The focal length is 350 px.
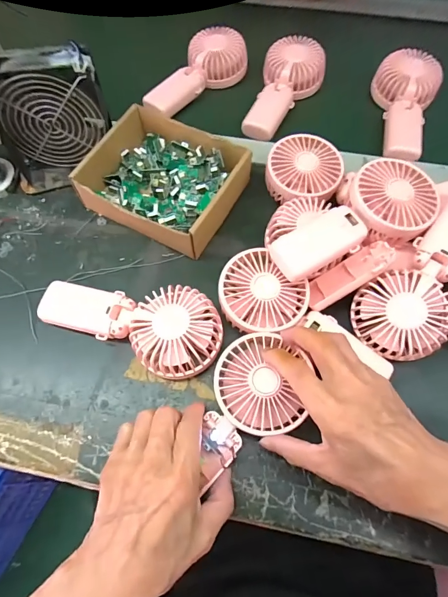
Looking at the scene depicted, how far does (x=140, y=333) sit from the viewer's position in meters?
0.33

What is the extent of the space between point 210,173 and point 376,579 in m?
0.47

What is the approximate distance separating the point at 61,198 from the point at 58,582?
0.39m

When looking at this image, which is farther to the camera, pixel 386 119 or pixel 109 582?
pixel 386 119

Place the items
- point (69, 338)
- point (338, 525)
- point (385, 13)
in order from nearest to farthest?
1. point (338, 525)
2. point (69, 338)
3. point (385, 13)

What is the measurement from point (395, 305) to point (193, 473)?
230 mm

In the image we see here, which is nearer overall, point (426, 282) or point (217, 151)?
point (426, 282)

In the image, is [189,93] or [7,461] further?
[189,93]

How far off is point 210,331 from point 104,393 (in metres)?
0.12

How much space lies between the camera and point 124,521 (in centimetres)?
24.2

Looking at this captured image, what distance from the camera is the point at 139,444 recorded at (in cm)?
27.4

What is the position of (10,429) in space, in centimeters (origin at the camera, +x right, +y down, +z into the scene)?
(-20.0, 12.3, 32.7)

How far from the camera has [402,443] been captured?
0.779ft

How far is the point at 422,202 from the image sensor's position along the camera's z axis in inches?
13.87

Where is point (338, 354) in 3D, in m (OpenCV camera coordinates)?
(0.089, 0.044, 0.272)

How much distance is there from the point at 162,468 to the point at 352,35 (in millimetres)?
727

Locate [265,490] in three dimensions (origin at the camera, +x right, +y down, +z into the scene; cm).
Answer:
(3.7, 17.0, 30.9)

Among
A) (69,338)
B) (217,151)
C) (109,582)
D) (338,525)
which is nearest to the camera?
(109,582)

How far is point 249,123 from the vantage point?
47.7 centimetres

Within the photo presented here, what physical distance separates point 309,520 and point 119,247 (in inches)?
13.31

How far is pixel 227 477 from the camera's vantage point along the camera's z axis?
0.970 ft

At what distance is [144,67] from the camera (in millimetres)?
775

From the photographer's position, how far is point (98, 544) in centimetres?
24.3
